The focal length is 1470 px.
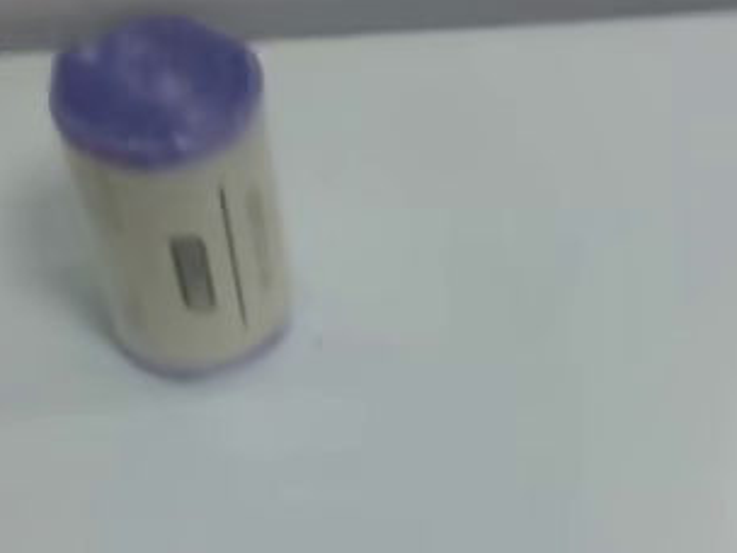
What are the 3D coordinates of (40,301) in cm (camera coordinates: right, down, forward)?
(-11.5, 0.9, 51.9)

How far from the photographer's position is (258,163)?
0.431 meters

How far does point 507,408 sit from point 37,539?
0.153 m

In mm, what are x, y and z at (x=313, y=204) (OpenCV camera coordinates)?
(-20, -26, 545)

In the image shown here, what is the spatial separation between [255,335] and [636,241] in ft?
0.463

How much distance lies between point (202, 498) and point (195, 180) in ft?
0.347

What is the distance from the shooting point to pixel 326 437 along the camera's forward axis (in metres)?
0.471

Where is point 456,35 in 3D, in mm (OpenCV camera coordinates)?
(36, -99, 608)

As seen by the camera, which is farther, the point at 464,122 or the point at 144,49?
the point at 464,122

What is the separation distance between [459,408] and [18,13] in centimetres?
28.7

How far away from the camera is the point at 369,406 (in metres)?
0.479

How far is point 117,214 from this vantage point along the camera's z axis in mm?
426

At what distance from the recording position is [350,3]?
636 millimetres

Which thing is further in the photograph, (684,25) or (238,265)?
(684,25)

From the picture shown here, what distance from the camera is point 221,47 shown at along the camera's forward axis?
1.411 feet

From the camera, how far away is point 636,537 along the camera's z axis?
0.439 meters

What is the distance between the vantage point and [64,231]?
1.777 ft

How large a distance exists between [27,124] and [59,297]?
0.316 ft

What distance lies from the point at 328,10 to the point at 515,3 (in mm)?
80

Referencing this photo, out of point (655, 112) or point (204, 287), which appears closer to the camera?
point (204, 287)

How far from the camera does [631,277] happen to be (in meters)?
0.510
